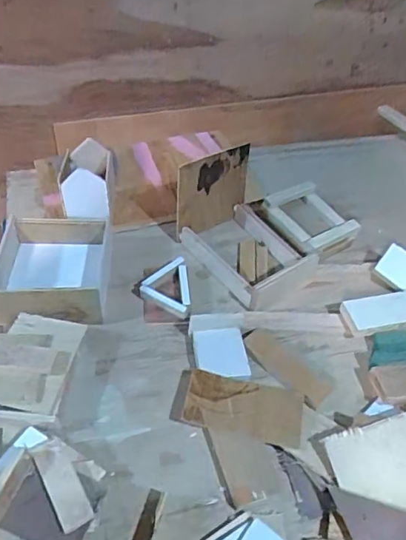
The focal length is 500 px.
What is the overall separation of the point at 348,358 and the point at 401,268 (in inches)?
6.51

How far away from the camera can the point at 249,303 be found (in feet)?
2.201

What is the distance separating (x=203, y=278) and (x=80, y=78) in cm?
68.8

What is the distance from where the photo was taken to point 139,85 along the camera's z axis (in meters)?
1.225

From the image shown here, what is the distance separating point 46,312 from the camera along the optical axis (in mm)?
618

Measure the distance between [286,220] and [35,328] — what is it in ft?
1.339

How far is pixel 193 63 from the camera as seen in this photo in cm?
124.2

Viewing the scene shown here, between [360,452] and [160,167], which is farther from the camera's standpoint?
[160,167]

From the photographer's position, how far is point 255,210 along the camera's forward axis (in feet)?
2.666

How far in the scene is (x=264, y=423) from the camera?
0.563 meters

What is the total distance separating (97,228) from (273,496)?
0.416 metres

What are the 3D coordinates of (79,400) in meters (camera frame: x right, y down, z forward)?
(-0.144, 0.152, 0.578)

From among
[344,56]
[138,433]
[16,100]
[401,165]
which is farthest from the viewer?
[344,56]

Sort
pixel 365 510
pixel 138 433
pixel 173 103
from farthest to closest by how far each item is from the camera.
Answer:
1. pixel 173 103
2. pixel 138 433
3. pixel 365 510

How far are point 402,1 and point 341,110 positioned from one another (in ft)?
1.040

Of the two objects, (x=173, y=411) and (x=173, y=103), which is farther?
(x=173, y=103)

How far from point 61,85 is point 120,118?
0.160 m

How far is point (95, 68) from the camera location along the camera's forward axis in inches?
45.07

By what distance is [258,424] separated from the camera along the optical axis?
1.844 feet

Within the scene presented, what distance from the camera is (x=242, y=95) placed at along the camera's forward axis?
1.326 m

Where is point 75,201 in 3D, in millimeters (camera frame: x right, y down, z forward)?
(-189, -102, 733)

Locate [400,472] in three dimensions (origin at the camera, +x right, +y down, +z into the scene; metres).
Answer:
(0.205, 0.210, 0.525)

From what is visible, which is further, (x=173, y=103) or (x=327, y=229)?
(x=173, y=103)
